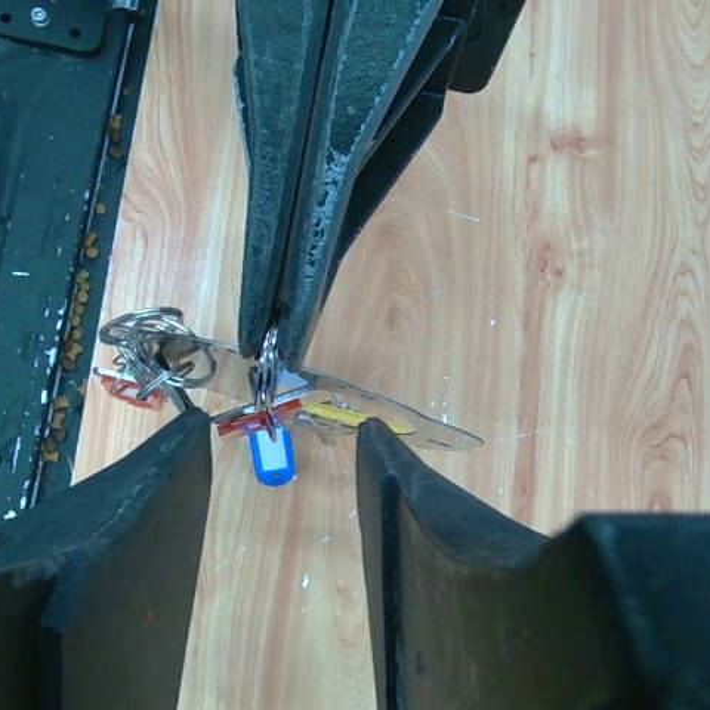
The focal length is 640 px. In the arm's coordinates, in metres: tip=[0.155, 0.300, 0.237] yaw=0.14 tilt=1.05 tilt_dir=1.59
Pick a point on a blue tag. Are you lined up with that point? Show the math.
Blue tag: at (275, 462)
Spot straight below the gripper: (223, 444)
Error right in the picture ≈ 0.028 m
Error up in the picture ≈ -0.010 m
Picture right, in the arm's axes = (cos(yaw), sin(yaw)) = (cos(0.14), sin(0.14)) = (0.990, 0.140)
Picture up, in the arm's axes = (-sin(yaw), cos(yaw)) = (-0.140, 0.990)
Move = error right × picture right + error up × picture up = 0.028 × (0.990, 0.140) + (-0.010) × (-0.140, 0.990) = (0.029, -0.006) m
Goal = tip + move = (0.155, 0.300) + (0.029, -0.006) = (0.184, 0.294) m
Distance to move = √(0.029² + (-0.006)²) = 0.030 m
Lined up (within 0.02 m)? 0.030 ≥ 0.02, so no
